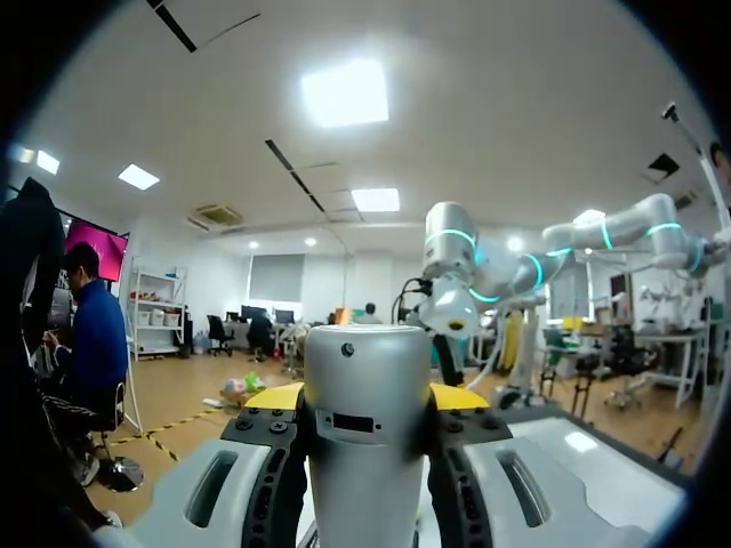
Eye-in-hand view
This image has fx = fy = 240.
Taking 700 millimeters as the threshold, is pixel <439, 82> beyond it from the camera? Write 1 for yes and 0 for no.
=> 1
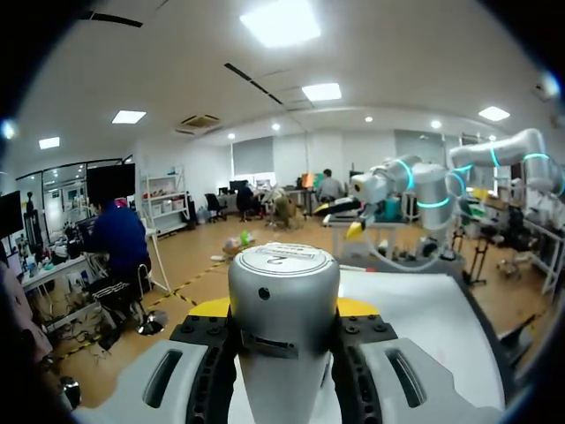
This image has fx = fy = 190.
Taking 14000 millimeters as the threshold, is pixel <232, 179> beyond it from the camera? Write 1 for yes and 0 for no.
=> 0
